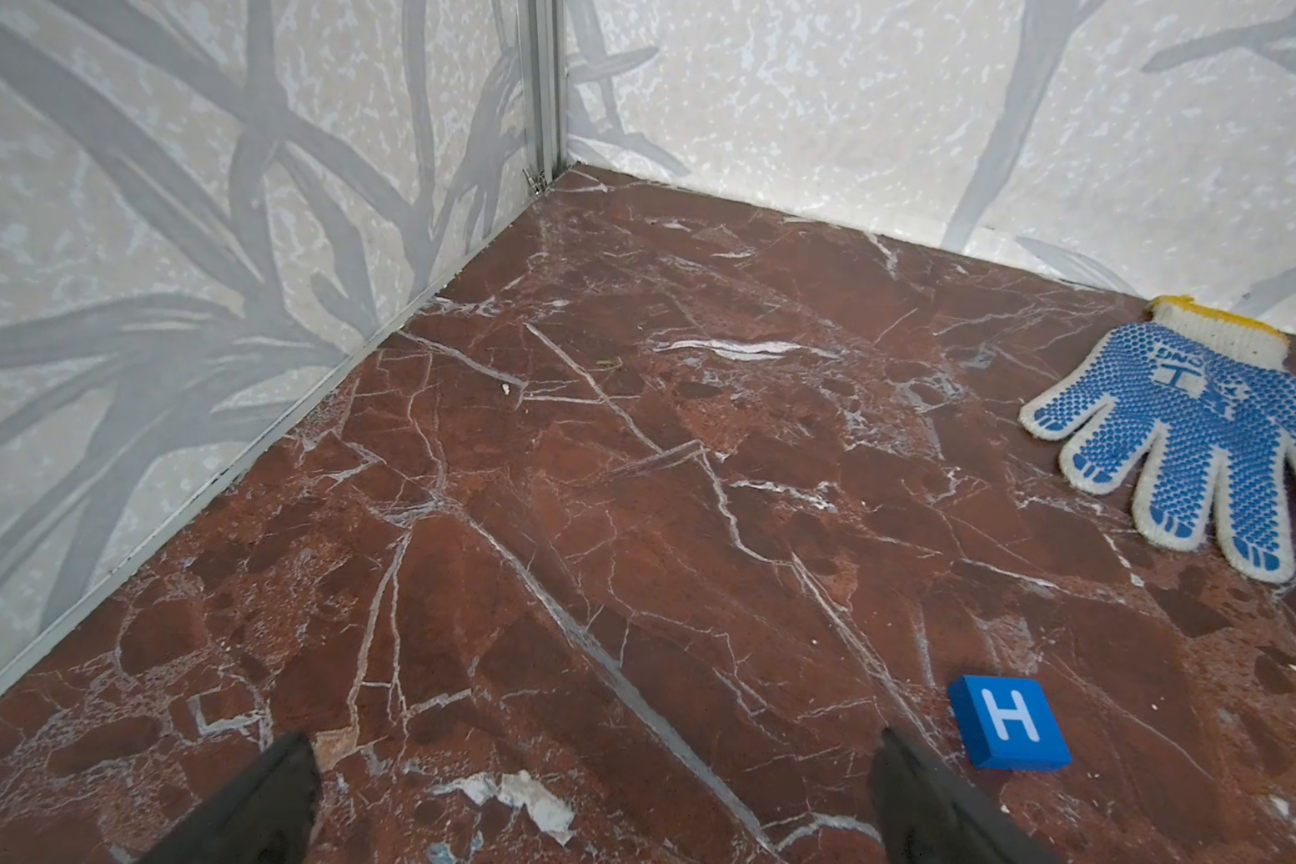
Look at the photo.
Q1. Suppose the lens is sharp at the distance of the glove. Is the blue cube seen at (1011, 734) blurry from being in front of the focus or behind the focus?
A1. in front of the focus

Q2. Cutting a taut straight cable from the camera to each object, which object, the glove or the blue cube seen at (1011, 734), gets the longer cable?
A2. the glove

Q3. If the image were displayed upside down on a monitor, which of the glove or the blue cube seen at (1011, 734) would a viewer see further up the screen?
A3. the blue cube

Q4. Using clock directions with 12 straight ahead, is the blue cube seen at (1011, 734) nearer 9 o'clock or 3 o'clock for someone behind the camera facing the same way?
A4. 3 o'clock

